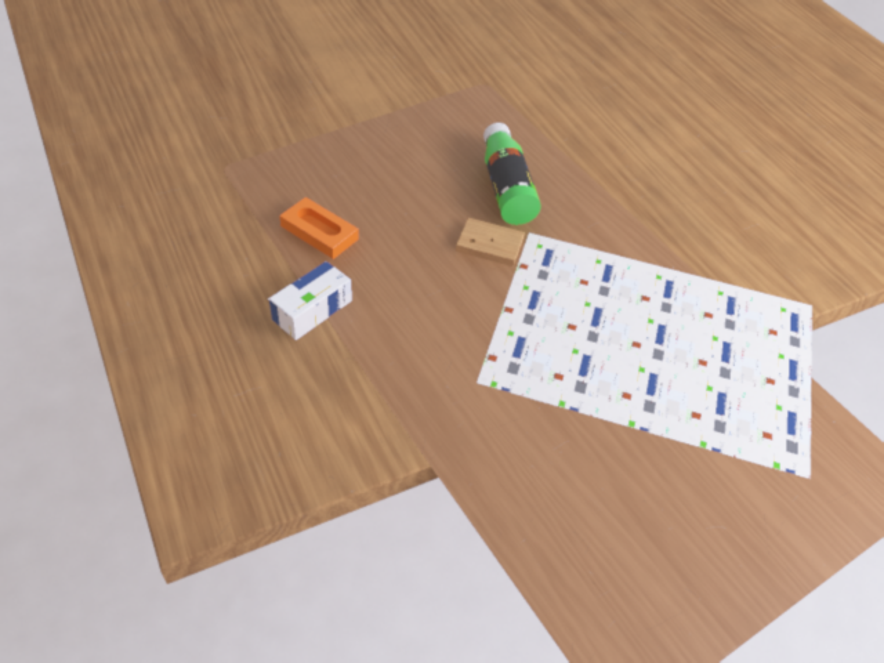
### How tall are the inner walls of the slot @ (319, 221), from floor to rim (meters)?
0.011

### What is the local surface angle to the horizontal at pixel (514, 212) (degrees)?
90

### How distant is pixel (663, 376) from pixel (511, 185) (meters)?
0.255

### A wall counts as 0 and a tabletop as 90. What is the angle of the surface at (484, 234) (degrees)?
89

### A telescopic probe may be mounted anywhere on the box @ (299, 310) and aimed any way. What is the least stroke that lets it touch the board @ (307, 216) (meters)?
0.033

